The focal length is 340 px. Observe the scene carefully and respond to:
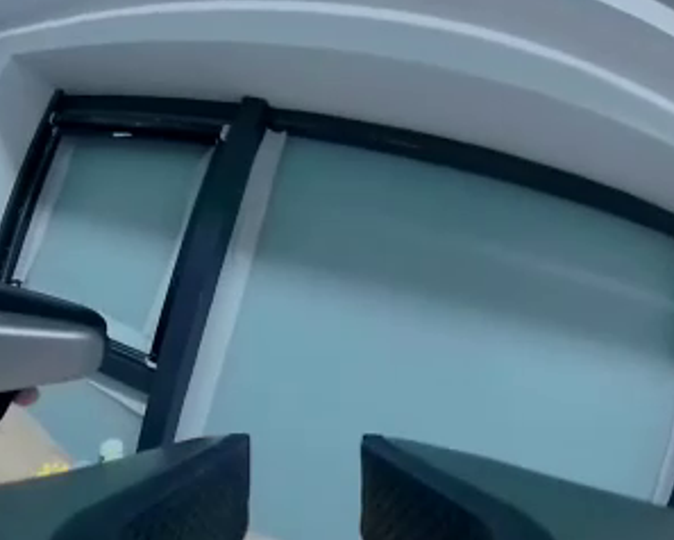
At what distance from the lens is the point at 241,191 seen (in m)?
0.98

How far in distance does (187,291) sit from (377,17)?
857mm

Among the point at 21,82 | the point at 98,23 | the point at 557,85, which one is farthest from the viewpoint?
the point at 21,82

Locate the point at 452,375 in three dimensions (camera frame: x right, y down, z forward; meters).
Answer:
(0.322, 0.290, 0.903)

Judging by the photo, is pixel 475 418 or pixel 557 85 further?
pixel 475 418

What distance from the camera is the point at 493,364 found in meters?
0.90

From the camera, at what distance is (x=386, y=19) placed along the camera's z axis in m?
0.69

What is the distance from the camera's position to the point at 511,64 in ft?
2.16

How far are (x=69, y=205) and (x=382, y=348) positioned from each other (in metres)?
1.24

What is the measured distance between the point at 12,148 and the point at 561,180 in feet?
6.23

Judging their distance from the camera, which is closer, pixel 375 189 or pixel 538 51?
pixel 538 51

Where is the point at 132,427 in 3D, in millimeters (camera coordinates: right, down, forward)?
(-617, 490, 878)

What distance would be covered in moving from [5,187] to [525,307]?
6.046ft

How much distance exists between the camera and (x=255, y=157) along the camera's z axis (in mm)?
1003

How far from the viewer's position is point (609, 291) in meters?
0.91

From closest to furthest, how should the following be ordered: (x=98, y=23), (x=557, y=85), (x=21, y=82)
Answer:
(x=557, y=85) → (x=98, y=23) → (x=21, y=82)

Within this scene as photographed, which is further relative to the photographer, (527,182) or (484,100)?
(527,182)

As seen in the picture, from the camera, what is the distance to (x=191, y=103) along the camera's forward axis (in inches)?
39.19

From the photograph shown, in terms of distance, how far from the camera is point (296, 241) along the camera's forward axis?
98.8cm

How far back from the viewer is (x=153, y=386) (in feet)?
2.78

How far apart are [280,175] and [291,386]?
633mm

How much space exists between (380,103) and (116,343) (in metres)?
1.05

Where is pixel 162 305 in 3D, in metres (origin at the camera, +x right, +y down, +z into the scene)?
(-0.536, 0.110, 0.961)
